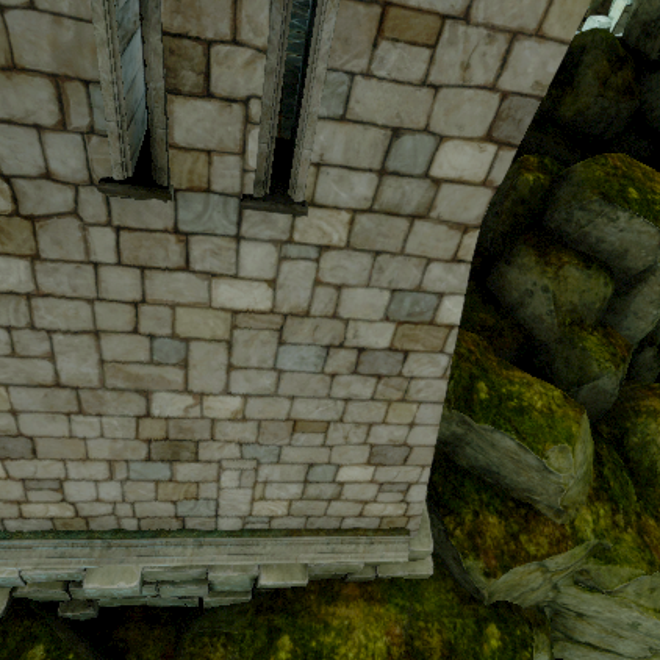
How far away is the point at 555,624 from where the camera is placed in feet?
28.1

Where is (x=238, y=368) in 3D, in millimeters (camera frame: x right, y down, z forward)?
(-845, 330, 4749)

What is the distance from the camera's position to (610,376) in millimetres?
8356

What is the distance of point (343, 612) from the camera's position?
7052 millimetres

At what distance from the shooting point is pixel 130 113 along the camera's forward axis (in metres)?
3.21

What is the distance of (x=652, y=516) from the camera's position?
829cm

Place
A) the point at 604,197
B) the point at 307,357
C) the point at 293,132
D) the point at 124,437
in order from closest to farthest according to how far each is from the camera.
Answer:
the point at 293,132 → the point at 307,357 → the point at 124,437 → the point at 604,197

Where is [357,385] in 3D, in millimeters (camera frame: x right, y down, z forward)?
(279, 524, 5060)

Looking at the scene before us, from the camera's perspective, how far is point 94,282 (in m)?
4.01

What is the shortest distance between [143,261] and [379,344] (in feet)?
7.17

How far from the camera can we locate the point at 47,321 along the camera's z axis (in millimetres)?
4206

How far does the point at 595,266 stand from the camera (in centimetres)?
860

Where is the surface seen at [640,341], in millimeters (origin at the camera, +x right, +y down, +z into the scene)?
(6389, 197, 10202)

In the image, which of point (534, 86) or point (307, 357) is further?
point (307, 357)

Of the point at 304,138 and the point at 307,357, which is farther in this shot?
the point at 307,357

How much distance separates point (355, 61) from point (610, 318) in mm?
8575

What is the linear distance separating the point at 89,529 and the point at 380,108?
19.1ft

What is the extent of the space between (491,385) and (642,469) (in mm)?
3390

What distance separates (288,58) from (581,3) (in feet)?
17.0

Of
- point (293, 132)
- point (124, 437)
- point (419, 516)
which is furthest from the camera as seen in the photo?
point (419, 516)

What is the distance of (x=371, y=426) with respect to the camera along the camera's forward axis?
18.1ft

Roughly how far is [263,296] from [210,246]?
0.63 meters

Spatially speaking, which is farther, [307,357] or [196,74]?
[307,357]
